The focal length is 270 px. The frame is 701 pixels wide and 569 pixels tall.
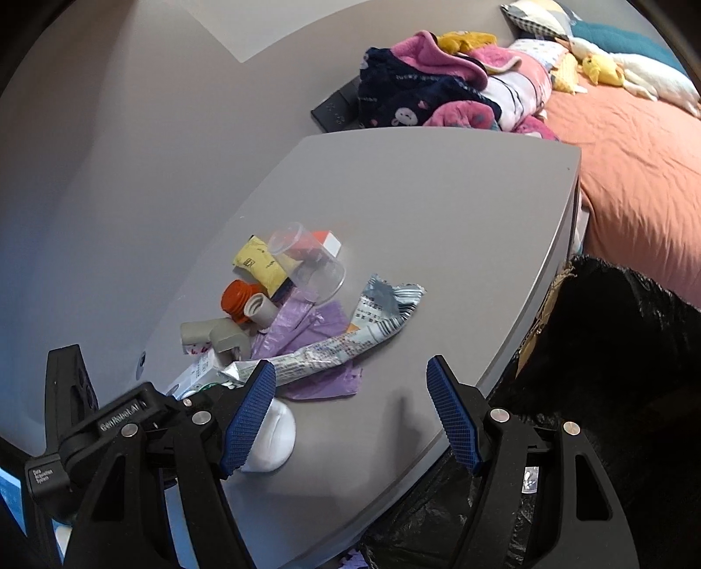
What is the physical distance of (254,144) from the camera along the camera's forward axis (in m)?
0.432

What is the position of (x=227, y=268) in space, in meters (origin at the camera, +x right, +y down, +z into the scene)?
(-0.179, -0.038, 0.359)

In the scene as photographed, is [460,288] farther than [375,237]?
No

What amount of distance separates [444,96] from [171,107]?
1.526 ft

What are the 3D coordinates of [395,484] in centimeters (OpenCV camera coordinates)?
(2.5, 10.8, 12.4)

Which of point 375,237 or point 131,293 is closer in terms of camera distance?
point 375,237

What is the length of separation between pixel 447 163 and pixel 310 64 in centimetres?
43.8

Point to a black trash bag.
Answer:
(614, 372)

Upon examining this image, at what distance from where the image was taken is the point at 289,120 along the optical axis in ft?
1.472

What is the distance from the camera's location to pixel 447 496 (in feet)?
0.580

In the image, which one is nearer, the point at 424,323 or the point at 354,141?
the point at 424,323

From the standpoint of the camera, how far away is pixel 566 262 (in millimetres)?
206

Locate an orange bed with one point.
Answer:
[635,175]

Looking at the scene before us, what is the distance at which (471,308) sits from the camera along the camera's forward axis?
0.496 feet

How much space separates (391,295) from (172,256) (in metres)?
0.453

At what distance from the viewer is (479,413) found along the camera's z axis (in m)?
0.075

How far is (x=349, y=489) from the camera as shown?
133 mm

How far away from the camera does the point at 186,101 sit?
1.024 ft

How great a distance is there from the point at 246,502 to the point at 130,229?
1.521 feet
